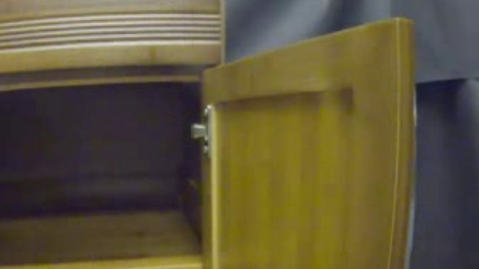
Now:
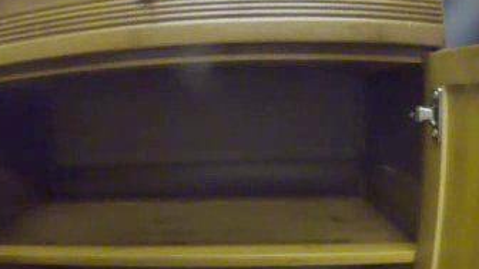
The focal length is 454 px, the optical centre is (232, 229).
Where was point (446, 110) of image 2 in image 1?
[214, 126]
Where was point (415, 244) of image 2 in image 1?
[201, 256]
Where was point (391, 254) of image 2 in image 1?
[182, 266]
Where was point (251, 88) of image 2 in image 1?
[70, 107]
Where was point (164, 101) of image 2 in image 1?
out of view
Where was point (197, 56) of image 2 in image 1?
out of view
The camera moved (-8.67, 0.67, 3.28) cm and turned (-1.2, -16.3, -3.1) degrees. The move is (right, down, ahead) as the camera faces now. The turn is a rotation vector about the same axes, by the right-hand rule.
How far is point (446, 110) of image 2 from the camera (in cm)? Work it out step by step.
Same point in image 1: (214, 126)
Lens distortion: too large to triangulate
Depth ~ 36.8 cm
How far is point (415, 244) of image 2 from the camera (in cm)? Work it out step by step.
Same point in image 1: (201, 256)
Lens distortion: too large to triangulate
Depth ~ 46.1 cm
